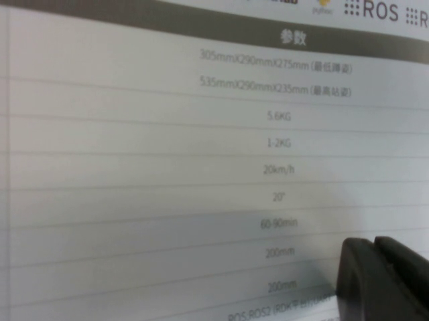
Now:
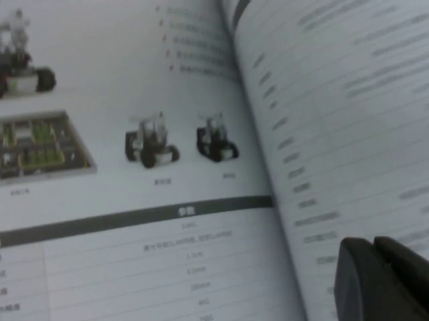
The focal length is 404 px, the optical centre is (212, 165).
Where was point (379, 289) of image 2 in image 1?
on the gripper
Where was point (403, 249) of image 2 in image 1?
on the gripper
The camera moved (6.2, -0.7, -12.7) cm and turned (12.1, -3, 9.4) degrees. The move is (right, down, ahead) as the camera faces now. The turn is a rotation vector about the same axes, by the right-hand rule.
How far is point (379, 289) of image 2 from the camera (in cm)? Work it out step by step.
Same point in image 1: it moves with the camera, so can't triangulate
Estimated depth ≈ 8.2 cm
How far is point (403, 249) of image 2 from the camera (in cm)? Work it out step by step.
Same point in image 1: it moves with the camera, so can't triangulate
Estimated depth ≈ 10.2 cm
